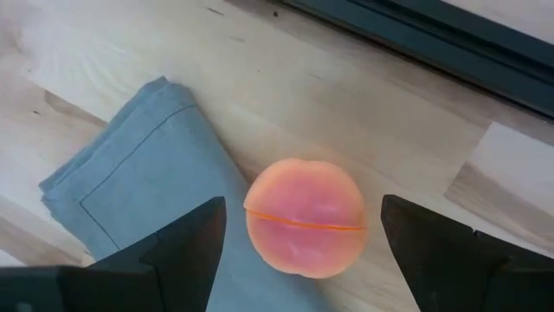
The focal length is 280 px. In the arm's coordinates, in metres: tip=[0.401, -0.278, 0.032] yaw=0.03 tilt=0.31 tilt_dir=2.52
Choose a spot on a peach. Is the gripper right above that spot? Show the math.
Peach: at (305, 228)
Going straight down, the gripper lands at: (306, 201)
Error right in the picture ≈ 0.000 m
Error up in the picture ≈ -0.009 m
Picture right, in the arm's axes = (cos(yaw), sin(yaw)) = (cos(0.03), sin(0.03)) = (1.000, 0.030)
Picture up, in the arm's axes = (-sin(yaw), cos(yaw)) = (-0.030, 1.000)
Move = error right * picture right + error up * picture up = 0.000 * (1.000, 0.030) + (-0.009) * (-0.030, 1.000) = (0.000, -0.009) m
Goal = tip + move = (0.401, -0.278) + (0.000, -0.009) = (0.401, -0.287) m
Distance to move = sqrt(0.000^2 + (-0.009)^2) = 0.009 m
Lined up (within 0.02 m)? 0.009 < 0.02, so yes
